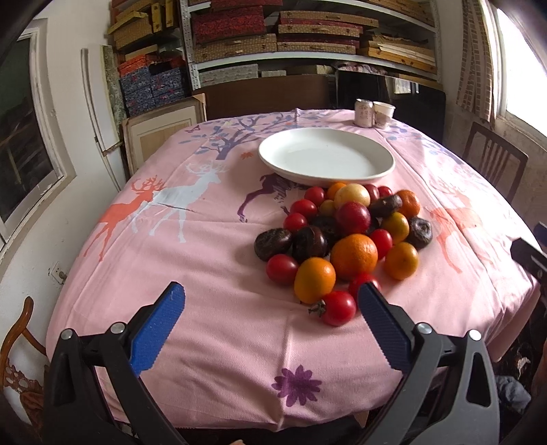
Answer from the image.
viewer distance to the point at (446, 213) (cm): 24.7
nearest to cam (the point at (244, 305)|the point at (259, 105)): point at (244, 305)
distance camera to the point at (444, 270) (cm): 17.2
the point at (264, 193) z distance from camera (cm): 32.4
depth order the point at (160, 315) vs the point at (346, 161) - farther: point at (346, 161)
